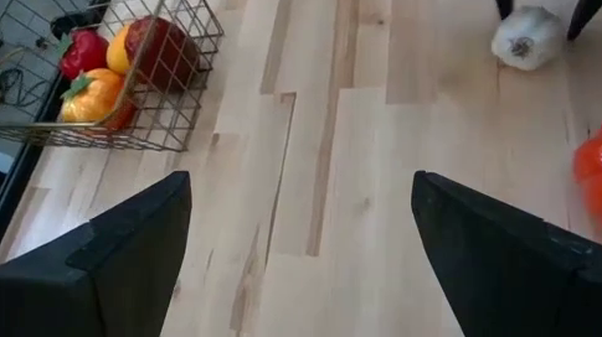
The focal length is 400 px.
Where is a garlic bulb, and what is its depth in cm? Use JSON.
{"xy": [529, 35], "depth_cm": 29.6}
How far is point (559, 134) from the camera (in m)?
0.28
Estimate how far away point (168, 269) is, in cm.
8.9
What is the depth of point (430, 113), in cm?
33.3
